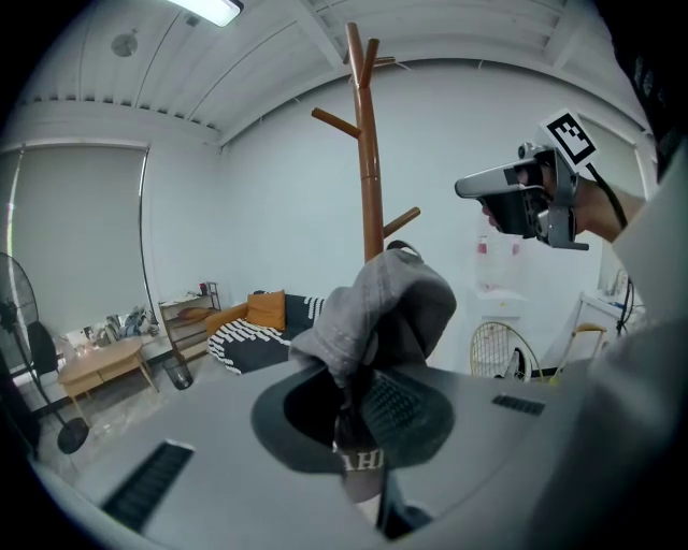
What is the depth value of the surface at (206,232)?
approximately 1628 mm
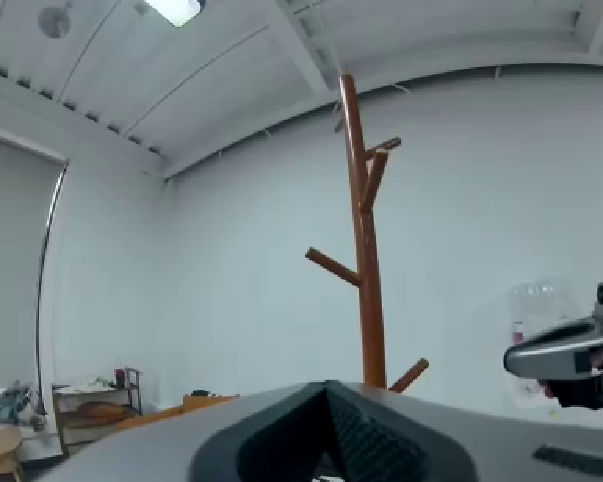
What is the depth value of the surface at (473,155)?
approximately 1129 mm
